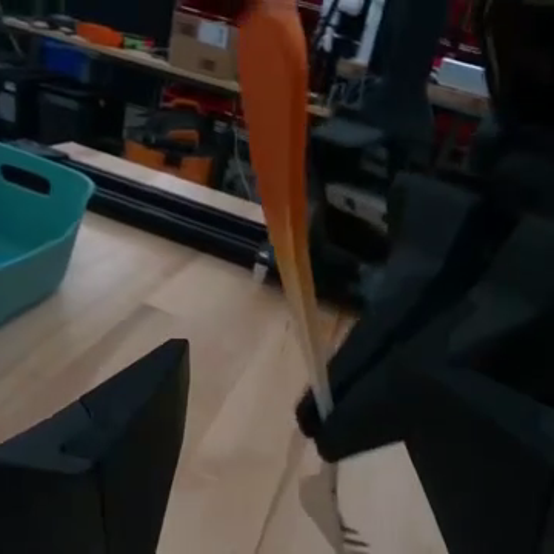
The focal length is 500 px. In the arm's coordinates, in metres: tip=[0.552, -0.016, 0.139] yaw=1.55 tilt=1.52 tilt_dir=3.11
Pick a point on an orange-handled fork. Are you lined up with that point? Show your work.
Orange-handled fork: pixel (277, 170)
Going straight down, the gripper lands: below the image
Error right in the image: about -0.019 m
Error up in the image: about -0.014 m, ignoring height (the point only appears above the landing spot because of the viewpoint)
Image right, in the arm's axes = (cos(yaw), sin(yaw)) = (cos(1.55), sin(1.55)) = (0.021, 1.000)
Image up, in the arm's axes = (-sin(yaw), cos(yaw)) = (-1.000, 0.021)
Move = error right * image right + error up * image up = -0.019 * (0.021, 1.000) + (-0.014) * (-1.000, 0.021) = (0.014, -0.019) m
New position = tip + move = (0.552, -0.016) + (0.014, -0.019) = (0.566, -0.035) m
Length of the move = sqrt(0.014^2 + (-0.019)^2) = 0.024 m
Lined up (within 0.02 m)? 0.024 >= 0.02, so no
